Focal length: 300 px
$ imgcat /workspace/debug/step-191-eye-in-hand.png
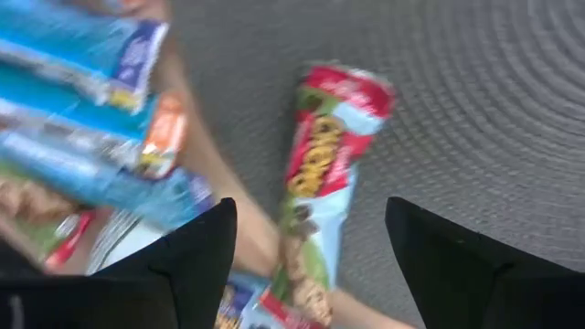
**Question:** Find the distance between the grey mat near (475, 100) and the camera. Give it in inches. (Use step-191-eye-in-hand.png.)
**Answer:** 4.7

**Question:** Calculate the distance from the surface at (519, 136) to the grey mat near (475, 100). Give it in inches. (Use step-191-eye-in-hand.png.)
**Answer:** 1.0

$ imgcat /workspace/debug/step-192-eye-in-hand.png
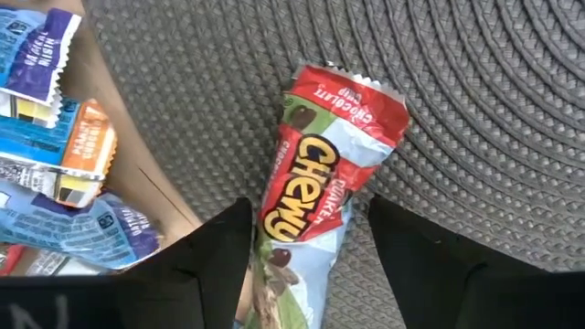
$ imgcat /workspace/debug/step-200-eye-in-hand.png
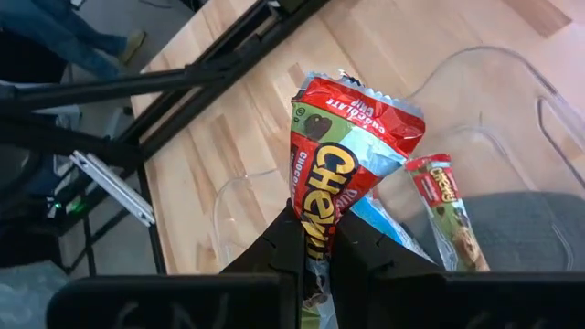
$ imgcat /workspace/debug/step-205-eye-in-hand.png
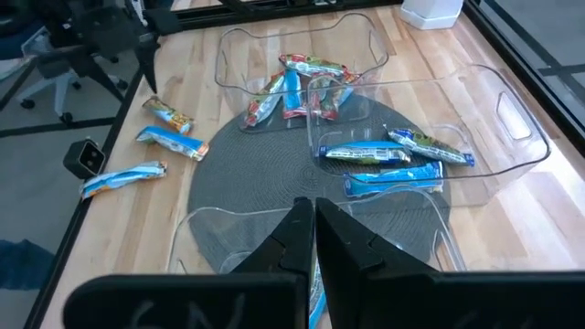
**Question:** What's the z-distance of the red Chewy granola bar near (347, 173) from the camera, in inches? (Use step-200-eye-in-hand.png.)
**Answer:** 3.2

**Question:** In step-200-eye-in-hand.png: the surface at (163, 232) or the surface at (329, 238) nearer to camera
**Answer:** surface at (329, 238)

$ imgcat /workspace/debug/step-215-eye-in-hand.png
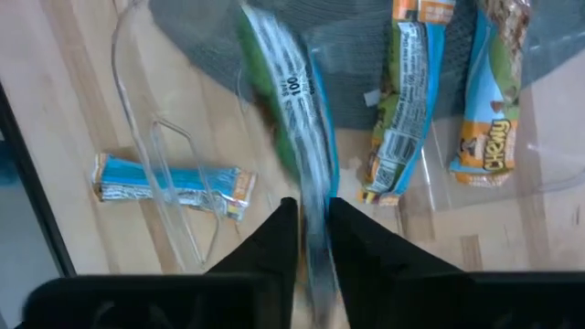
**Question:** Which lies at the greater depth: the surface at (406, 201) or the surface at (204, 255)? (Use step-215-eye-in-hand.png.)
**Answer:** surface at (204, 255)

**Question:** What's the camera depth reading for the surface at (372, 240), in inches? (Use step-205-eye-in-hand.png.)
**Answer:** 2.8

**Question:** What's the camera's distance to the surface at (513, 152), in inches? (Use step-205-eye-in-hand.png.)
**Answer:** 17.1

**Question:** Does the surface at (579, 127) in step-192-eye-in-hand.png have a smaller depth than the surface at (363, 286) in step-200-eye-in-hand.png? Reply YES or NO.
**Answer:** NO.

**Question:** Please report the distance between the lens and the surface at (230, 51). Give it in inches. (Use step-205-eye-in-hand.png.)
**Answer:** 26.4

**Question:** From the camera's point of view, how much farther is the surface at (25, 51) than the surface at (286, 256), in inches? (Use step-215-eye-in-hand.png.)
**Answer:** 7.4

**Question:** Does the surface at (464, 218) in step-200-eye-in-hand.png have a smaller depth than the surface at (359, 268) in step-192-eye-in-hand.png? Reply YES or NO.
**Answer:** NO.

